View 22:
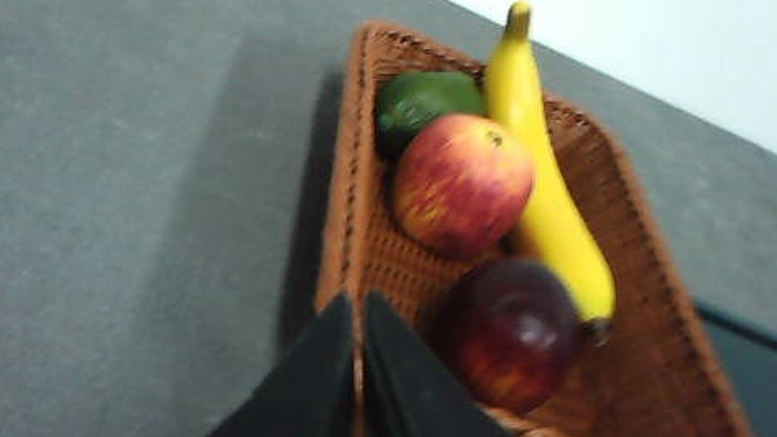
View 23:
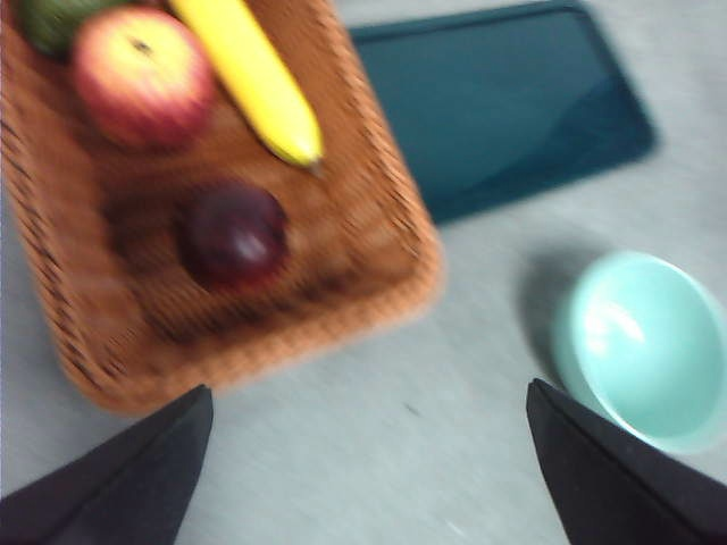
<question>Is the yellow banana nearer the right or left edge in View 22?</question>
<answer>right</answer>
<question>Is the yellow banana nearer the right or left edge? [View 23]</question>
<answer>left</answer>
